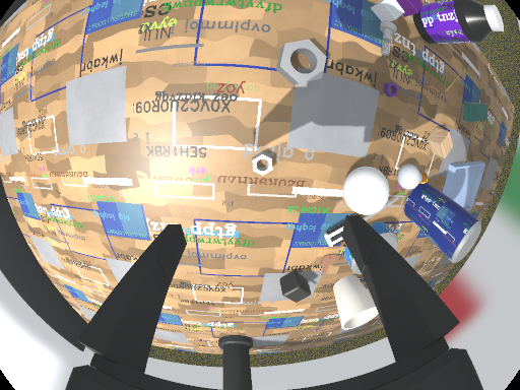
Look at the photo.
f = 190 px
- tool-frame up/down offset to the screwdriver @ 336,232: 3.2 inches down
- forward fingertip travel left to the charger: 3.3 inches
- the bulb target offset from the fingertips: 7.3 inches to the right, then 0.0 inches up, then 3.6 inches forward
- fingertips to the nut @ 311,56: 1.8 inches to the right, then 4.5 inches up, then 3.8 inches forward
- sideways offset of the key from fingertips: 4.1 inches to the right
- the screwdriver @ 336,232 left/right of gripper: Right
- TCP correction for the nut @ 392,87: 6.0 inches to the right, then 4.1 inches up
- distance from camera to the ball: 6.7 inches
